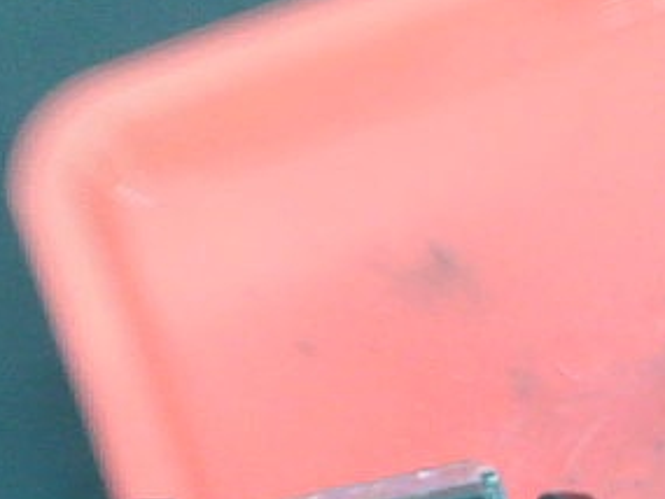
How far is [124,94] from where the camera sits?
13.41 inches

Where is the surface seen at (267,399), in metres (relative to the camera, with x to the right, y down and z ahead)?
(-0.019, 0.044, 0.333)

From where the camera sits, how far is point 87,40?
1.256ft

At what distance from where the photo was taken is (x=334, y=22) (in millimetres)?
350

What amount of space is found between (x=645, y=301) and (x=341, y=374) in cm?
9.2

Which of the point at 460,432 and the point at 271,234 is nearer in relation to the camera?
the point at 460,432

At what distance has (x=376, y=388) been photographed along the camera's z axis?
0.33m

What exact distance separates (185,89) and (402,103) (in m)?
0.07

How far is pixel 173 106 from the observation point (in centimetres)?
34.8

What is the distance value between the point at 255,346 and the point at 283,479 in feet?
0.13

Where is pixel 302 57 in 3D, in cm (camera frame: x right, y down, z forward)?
(-0.9, -5.8, 35.3)

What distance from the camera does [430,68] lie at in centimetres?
37.1

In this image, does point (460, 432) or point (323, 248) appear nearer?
point (460, 432)

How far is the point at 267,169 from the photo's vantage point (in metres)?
0.36

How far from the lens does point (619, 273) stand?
34.3cm

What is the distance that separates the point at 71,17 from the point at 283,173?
0.09m

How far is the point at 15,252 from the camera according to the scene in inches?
14.01

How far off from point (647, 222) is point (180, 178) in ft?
0.47

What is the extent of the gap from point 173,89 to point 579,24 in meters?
0.13

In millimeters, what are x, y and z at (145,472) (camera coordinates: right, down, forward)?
(-48, 58, 298)
